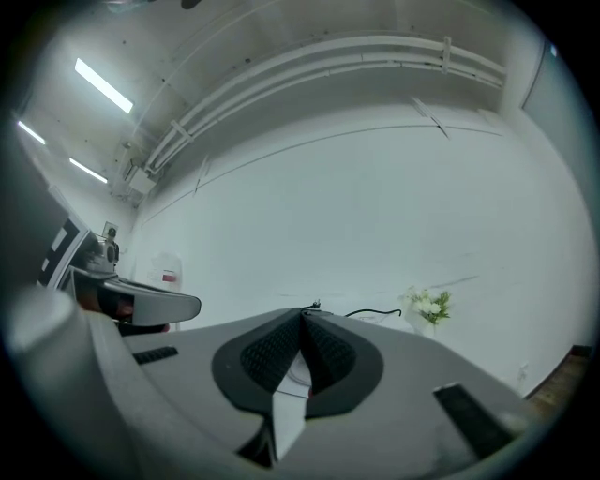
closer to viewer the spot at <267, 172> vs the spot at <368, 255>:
the spot at <368, 255>
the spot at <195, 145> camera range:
226.4 cm
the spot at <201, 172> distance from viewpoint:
169.9 cm
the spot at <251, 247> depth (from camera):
96.2 cm
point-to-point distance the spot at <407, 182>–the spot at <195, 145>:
365.2 cm
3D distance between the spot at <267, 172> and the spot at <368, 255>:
103.3 cm
